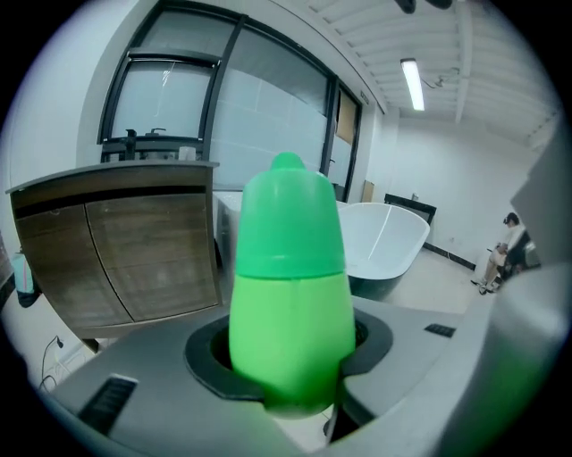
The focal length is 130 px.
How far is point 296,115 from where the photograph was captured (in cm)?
138.2

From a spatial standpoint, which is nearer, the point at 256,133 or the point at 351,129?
the point at 256,133

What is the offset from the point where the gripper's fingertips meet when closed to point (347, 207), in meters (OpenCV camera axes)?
(0.488, -0.217, 0.978)

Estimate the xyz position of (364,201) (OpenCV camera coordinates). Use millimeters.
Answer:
(1515, -513, 2487)

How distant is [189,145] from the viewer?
0.844m

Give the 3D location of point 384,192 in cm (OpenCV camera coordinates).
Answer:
(209.1, -75.2, 254.0)

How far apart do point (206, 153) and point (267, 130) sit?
69.9 cm

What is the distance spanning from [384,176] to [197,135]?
325.9cm

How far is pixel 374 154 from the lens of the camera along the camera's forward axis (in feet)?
7.323

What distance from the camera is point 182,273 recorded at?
0.357m

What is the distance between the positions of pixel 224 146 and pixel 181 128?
1.355ft

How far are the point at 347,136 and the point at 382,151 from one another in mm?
1035

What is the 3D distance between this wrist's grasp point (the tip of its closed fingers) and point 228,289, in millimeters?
887

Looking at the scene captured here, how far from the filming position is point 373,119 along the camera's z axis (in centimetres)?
192.7

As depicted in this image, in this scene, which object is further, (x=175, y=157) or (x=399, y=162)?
(x=399, y=162)

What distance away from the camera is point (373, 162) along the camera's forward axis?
90.09 inches

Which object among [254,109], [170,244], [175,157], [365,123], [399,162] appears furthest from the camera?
[399,162]

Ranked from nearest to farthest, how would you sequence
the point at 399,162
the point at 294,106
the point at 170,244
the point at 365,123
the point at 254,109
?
the point at 170,244, the point at 254,109, the point at 294,106, the point at 365,123, the point at 399,162

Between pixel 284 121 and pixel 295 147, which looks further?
pixel 295 147

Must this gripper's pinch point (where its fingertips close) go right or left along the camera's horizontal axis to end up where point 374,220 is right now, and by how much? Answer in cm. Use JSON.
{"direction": "right", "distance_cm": 79.8}

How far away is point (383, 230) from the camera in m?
1.067

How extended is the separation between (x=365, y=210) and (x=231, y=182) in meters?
1.347

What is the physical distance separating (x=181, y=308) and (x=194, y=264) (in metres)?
0.206

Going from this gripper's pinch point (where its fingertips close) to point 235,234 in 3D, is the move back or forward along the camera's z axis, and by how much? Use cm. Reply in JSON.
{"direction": "forward", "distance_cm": 53.5}

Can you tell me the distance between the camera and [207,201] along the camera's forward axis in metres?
0.347

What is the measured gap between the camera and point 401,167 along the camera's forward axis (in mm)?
2274

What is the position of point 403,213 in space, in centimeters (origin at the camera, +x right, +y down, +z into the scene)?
(104.3, -11.8, 101.1)
